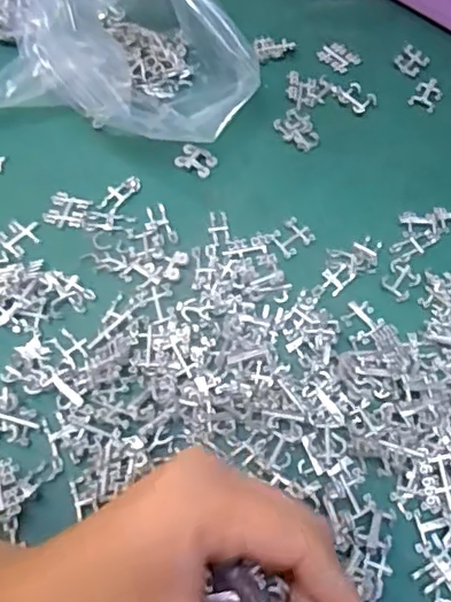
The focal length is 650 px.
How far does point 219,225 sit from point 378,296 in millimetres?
121

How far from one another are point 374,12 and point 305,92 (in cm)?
11.6

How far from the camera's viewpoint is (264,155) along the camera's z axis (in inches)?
19.07

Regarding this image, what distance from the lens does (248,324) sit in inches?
16.33

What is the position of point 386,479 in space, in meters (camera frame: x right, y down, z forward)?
(0.092, 0.100, 0.368)

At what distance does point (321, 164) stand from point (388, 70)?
0.115 metres

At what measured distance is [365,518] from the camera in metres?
0.356

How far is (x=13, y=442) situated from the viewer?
391 mm

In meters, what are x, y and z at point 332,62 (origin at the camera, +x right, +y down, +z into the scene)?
(0.090, -0.199, 0.521)

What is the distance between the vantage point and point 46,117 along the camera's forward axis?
509 millimetres

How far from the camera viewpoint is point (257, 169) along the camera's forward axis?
481 mm

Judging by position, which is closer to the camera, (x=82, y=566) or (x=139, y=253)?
(x=82, y=566)

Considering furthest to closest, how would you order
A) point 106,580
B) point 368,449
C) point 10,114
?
point 10,114
point 368,449
point 106,580

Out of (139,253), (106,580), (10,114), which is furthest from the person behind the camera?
(10,114)

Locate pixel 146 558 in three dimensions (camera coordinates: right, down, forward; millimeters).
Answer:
(-21, 71, 191)

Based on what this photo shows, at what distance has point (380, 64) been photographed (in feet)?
1.695

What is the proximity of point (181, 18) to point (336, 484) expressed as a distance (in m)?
0.376

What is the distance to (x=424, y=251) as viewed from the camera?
0.437 meters

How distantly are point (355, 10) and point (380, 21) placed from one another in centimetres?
2.5

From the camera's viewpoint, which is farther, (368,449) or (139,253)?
(139,253)

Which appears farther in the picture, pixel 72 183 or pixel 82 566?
pixel 72 183

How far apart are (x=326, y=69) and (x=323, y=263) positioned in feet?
0.604

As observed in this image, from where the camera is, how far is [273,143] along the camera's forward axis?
19.15 inches
